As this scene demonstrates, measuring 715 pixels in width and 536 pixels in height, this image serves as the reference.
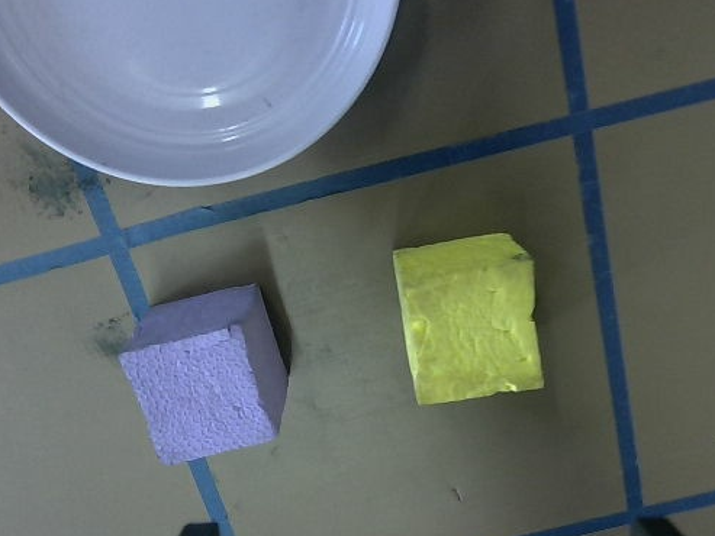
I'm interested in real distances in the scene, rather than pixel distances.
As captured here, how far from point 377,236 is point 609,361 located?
0.15 m

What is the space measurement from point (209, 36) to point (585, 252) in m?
0.21

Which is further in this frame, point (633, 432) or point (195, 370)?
point (633, 432)

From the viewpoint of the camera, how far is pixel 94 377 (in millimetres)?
362

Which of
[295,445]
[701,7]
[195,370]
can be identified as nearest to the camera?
[195,370]

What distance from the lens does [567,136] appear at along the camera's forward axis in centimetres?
33.2

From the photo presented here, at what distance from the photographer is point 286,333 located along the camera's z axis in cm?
35.8

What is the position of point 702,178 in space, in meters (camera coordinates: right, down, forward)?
(0.176, -0.046, 0.340)

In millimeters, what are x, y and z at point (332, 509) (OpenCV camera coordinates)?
(-14, 142, 389)

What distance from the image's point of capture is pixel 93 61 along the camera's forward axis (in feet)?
1.03

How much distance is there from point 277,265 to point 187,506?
0.15 metres

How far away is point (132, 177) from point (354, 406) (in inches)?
6.59

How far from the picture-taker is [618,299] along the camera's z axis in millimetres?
357

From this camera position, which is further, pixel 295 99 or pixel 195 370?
pixel 295 99

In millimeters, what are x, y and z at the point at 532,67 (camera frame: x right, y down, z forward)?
(84, -96, 323)

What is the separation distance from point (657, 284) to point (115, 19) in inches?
11.81

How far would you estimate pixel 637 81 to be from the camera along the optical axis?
1.069 ft

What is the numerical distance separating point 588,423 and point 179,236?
0.25 m

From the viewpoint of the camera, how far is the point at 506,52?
321 millimetres

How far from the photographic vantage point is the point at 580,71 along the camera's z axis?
32.4 centimetres

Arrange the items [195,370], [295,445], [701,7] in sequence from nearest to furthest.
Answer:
[195,370]
[701,7]
[295,445]

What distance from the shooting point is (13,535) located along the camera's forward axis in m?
0.39

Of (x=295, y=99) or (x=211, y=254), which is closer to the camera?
(x=295, y=99)
